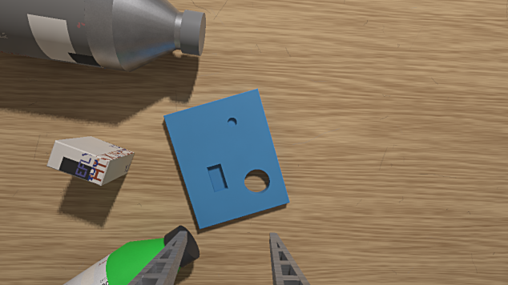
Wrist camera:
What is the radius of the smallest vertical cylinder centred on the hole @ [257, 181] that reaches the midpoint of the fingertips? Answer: 2.3 cm
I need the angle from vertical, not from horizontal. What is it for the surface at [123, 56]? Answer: 27 degrees
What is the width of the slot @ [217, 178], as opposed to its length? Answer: 1.2 cm
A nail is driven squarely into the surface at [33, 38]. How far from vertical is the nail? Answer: 47 degrees
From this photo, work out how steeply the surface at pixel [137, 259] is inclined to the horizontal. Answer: 47 degrees
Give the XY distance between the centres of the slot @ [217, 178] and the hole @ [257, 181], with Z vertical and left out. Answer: 3.4 cm
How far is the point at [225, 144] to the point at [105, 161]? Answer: 9.3 cm
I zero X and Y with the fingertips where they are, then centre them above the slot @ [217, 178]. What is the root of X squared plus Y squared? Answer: 1.7 cm
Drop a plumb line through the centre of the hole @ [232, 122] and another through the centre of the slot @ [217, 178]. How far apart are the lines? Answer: 4.9 cm
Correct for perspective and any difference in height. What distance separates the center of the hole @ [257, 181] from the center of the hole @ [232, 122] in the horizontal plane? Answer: 5.5 cm
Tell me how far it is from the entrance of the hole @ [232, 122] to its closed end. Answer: 0.3 cm
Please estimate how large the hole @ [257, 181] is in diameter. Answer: 2.2 cm
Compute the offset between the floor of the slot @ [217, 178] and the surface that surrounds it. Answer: 0.5 cm
